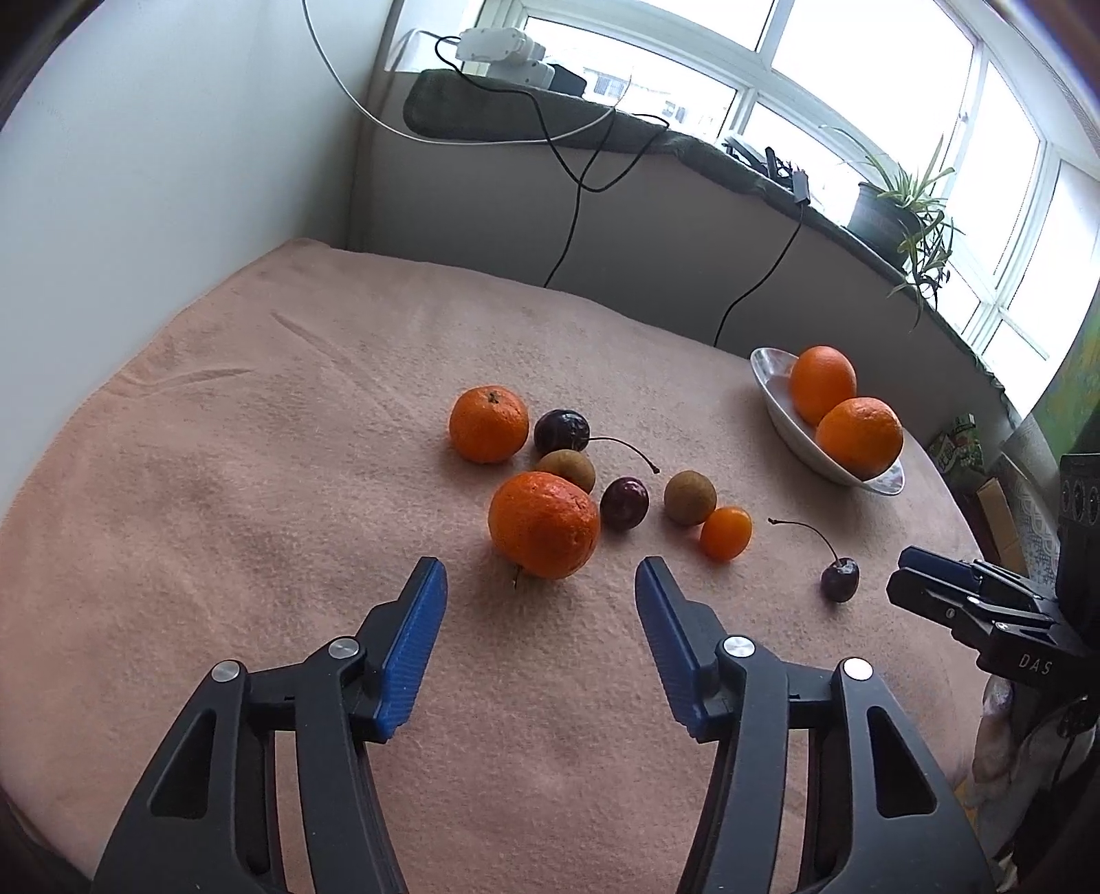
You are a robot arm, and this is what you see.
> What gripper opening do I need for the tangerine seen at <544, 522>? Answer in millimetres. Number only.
40
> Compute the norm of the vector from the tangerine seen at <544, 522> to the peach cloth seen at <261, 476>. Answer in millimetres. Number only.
122
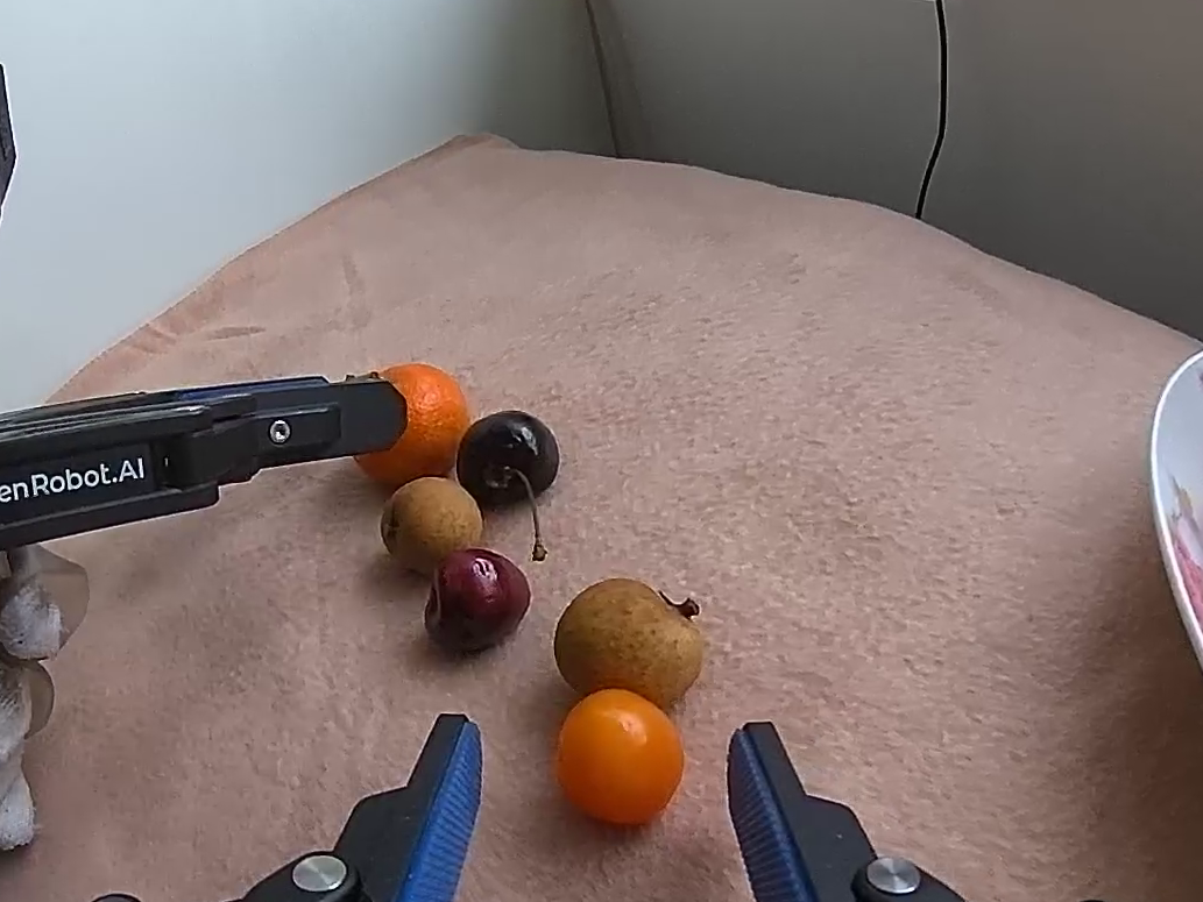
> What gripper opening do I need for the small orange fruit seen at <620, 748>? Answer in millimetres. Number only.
24
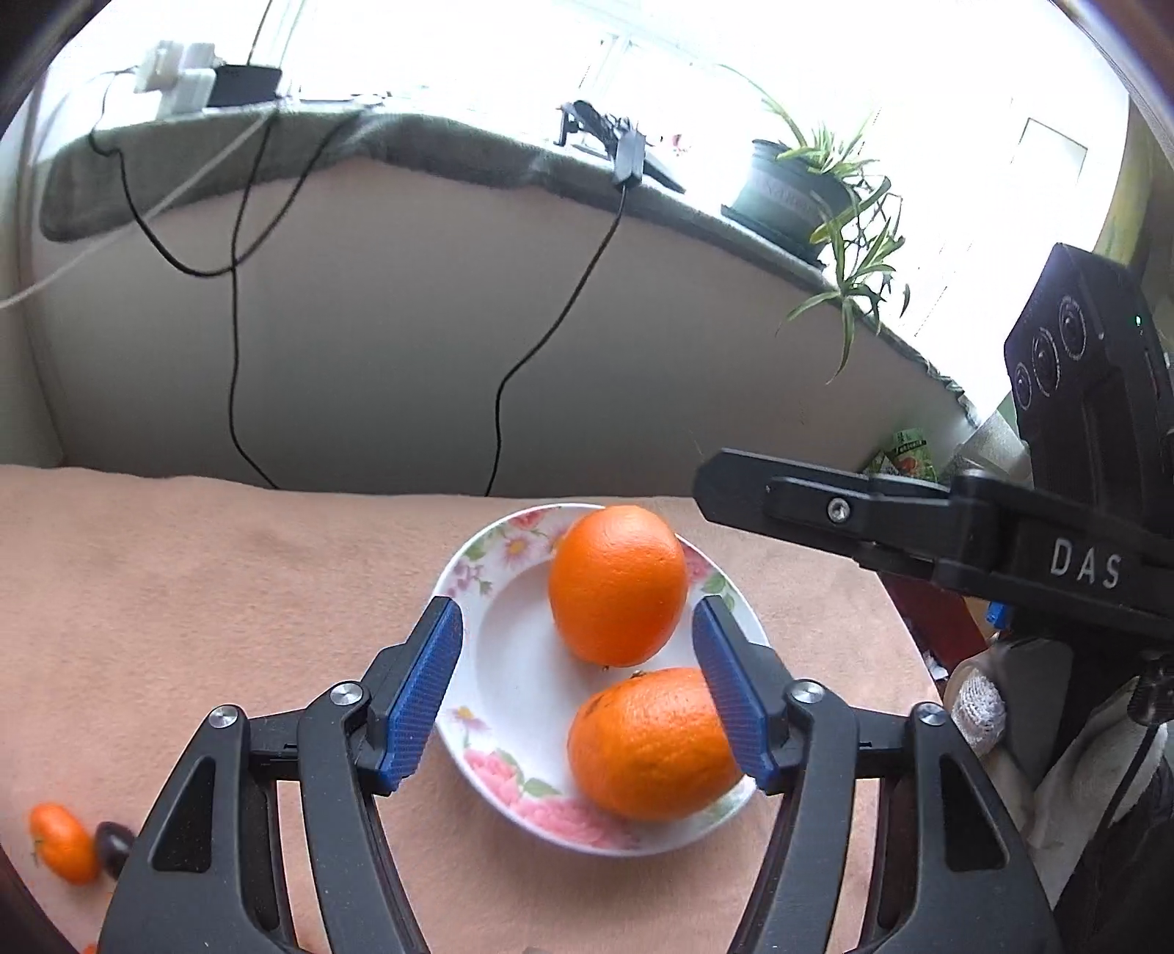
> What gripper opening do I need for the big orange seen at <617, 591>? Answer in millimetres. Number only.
62
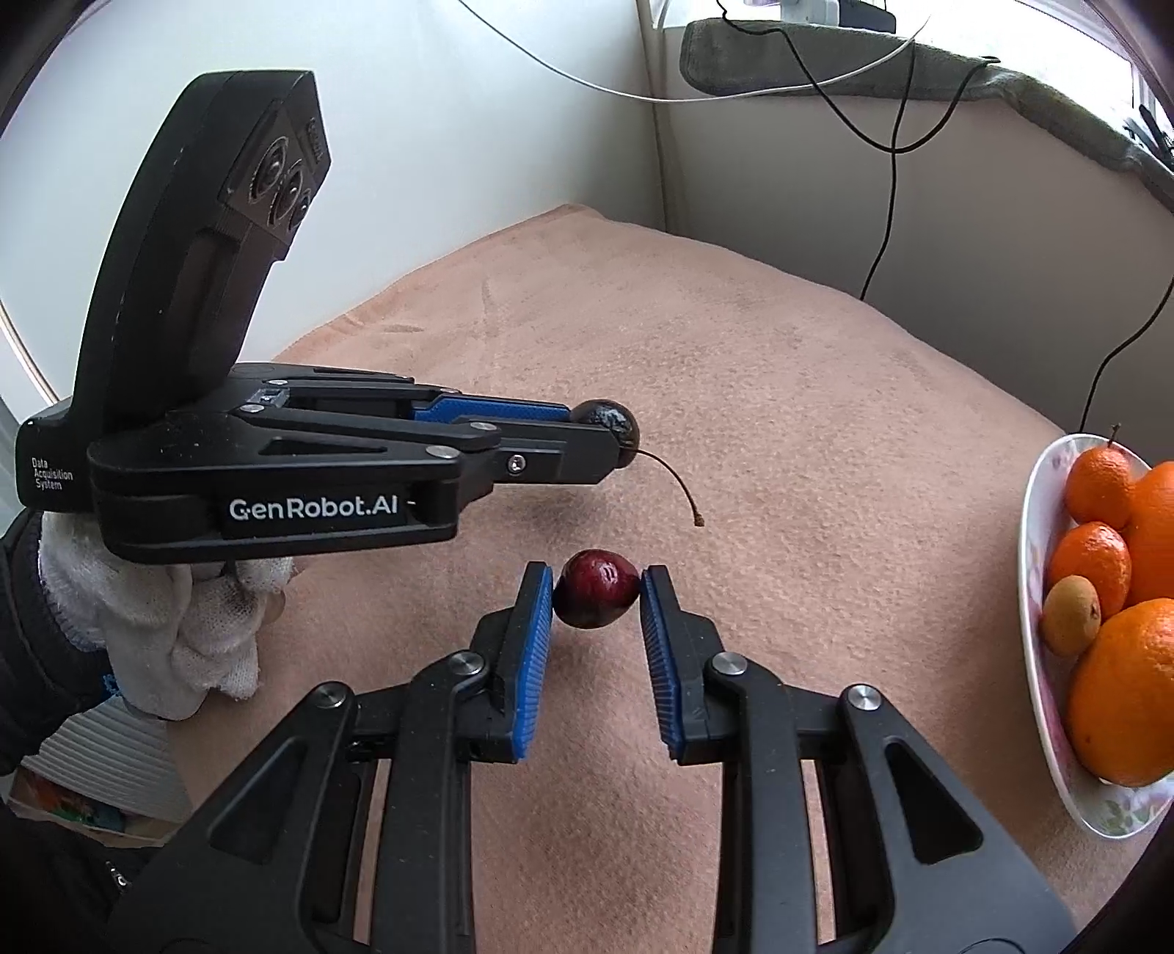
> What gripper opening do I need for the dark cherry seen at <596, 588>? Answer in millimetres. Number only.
21
